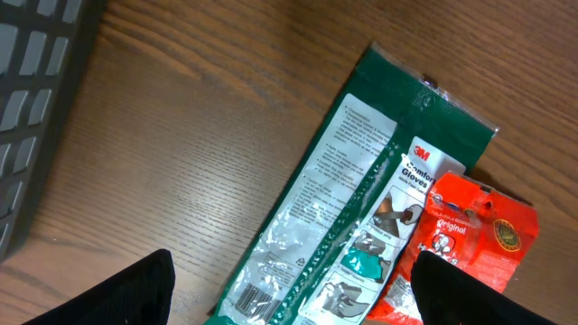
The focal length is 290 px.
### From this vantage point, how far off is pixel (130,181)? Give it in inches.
About 10.3 in.

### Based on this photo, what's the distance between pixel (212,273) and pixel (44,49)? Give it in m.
Approximately 0.220 m.

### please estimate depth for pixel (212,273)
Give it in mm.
About 285 mm from the camera.

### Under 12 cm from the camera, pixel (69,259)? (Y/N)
N

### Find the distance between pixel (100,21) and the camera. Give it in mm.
It's roughly 232 mm from the lens.

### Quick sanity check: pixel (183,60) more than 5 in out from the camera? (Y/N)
Y

